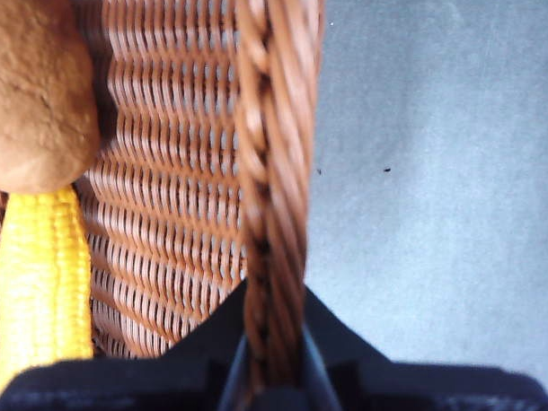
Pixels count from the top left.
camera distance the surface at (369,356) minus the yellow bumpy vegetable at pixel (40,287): -11.4 centimetres
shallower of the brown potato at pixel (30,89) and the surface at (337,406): the surface at (337,406)
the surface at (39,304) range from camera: 19.8 centimetres
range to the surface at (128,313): 20.9 centimetres
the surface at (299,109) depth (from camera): 8.4 centimetres
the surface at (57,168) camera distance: 18.2 centimetres
